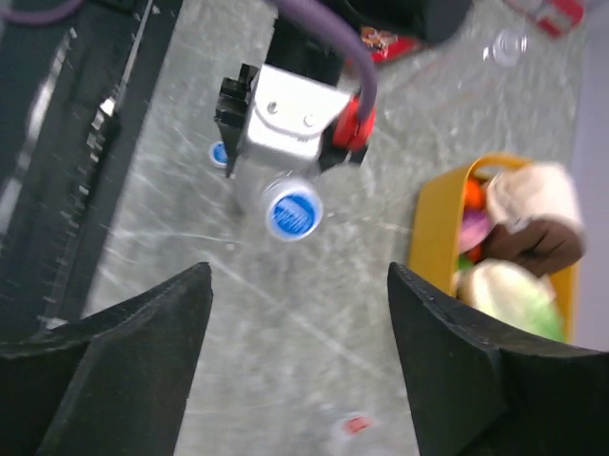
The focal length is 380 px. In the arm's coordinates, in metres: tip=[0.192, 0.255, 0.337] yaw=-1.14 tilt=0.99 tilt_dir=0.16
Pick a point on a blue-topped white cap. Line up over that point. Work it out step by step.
Blue-topped white cap: pixel (292, 204)
Where the gripper would land: (208, 256)
Error right in the picture: about 0.013 m
Error up in the picture: about 0.033 m
Picture right, in the arm's axes = (cos(yaw), sin(yaw)) = (cos(-1.14), sin(-1.14)) = (0.418, -0.909)
Picture up, in the arm's axes = (-sin(yaw), cos(yaw)) = (0.909, 0.418)
Move = error right * picture right + error up * picture up = 0.013 * (0.418, -0.909) + 0.033 * (0.909, 0.418) = (0.035, 0.002) m
New position = tip + move = (0.192, 0.255) + (0.035, 0.002) = (0.227, 0.257) m
Distance to move = sqrt(0.035^2 + 0.002^2) = 0.035 m
Lined up before moving (within 0.02 m)? 0.035 >= 0.02, so no
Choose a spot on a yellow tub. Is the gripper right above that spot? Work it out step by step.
Yellow tub: pixel (434, 244)
Where the gripper would land: (208, 256)
Error right in the picture: about 0.276 m
Error up in the picture: about 0.015 m
Picture right, in the arm's axes = (cos(yaw), sin(yaw)) = (cos(-1.14), sin(-1.14)) = (0.418, -0.909)
Picture up, in the arm's axes = (-sin(yaw), cos(yaw)) = (0.909, 0.418)
Move = error right * picture right + error up * picture up = 0.276 * (0.418, -0.909) + 0.015 * (0.909, 0.418) = (0.129, -0.245) m
New position = tip + move = (0.192, 0.255) + (0.129, -0.245) = (0.321, 0.010) m
Distance to move = sqrt(0.129^2 + (-0.245)^2) = 0.277 m
Lined up (within 0.02 m)? 0.277 >= 0.02, so no
